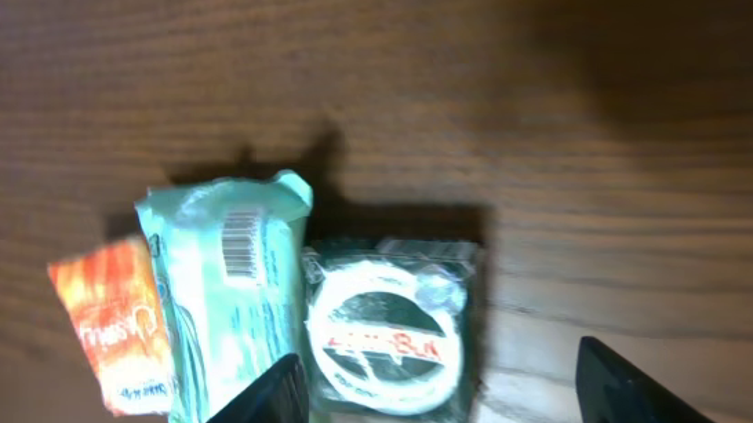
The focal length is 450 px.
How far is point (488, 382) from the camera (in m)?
0.174
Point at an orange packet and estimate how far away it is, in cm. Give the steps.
Position in the image: (104, 283)
Edges: (95, 252), (148, 412)
Apparent size = sqrt((148 - 95)^2 + (412 - 252)^2) = 169 px
Actual size ≈ 7.2 cm
Distance from the camera = focal length * actual size / apparent size = 450 * 7.2 / 169 = 19.2 cm
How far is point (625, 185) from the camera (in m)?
0.144
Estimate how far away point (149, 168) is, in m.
0.196
